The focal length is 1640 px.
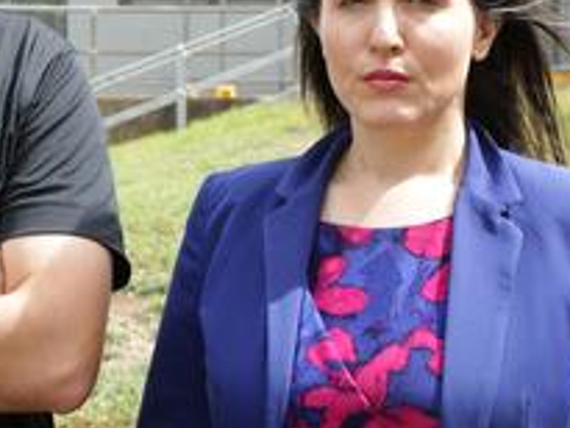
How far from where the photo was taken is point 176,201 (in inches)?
422

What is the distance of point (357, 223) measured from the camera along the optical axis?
286 cm

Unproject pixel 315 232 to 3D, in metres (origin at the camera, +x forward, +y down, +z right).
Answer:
(2.83, 0.03, 0.05)

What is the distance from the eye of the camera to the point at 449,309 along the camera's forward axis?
2.66m

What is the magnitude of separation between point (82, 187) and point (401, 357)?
70 centimetres

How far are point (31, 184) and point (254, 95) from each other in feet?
59.8

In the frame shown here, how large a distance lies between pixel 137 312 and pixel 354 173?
202 inches

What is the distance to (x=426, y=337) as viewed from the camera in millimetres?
2676

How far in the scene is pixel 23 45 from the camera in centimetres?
307

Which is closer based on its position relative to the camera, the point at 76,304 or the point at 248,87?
the point at 76,304

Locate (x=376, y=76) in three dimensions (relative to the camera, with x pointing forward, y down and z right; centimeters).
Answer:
(280, -24, 16)

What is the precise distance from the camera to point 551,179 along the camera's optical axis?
289 centimetres

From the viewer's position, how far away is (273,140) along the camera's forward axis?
13416 mm

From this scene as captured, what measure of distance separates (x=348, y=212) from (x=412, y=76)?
270mm

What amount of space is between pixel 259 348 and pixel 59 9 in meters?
18.5

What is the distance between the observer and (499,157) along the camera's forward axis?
295cm

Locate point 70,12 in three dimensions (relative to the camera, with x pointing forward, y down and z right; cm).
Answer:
(2130, -260, -275)

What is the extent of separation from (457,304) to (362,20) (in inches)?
21.1

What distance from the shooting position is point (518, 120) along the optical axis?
3.18 m
